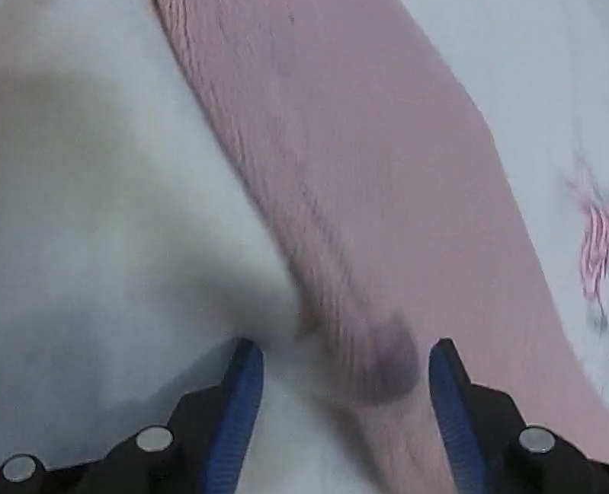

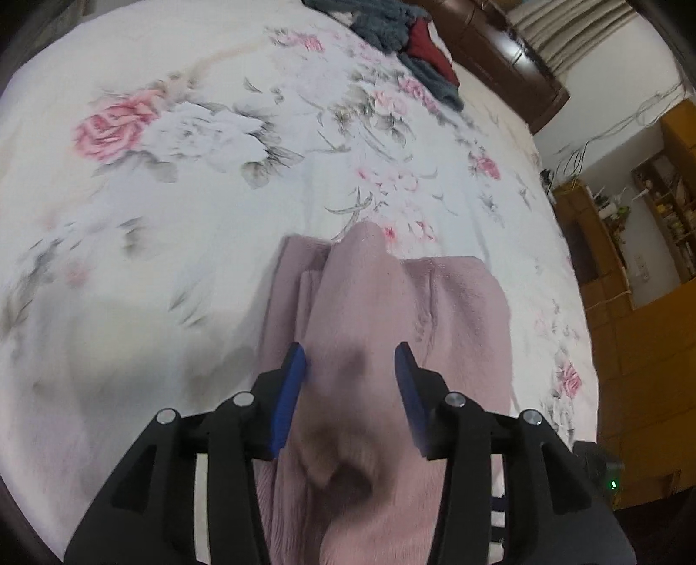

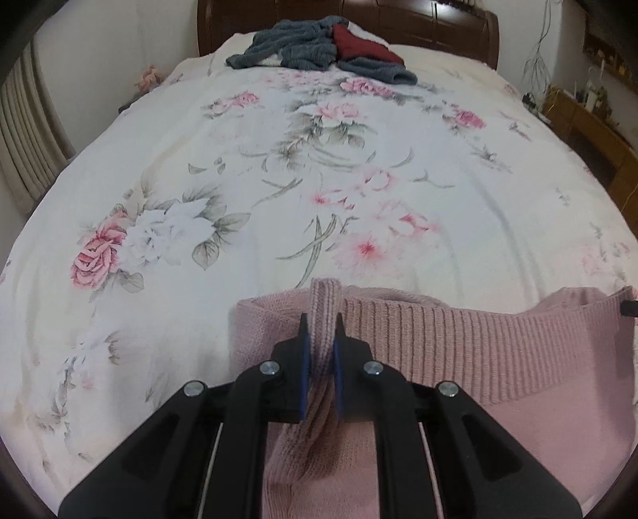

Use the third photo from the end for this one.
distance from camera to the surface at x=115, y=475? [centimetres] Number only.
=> 6.6
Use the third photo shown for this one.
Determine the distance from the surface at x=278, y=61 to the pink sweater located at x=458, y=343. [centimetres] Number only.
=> 86.3
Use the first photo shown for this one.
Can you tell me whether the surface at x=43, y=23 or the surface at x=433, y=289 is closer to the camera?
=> surface at x=43, y=23
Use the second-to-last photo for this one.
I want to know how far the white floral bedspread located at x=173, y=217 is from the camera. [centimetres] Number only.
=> 14.8
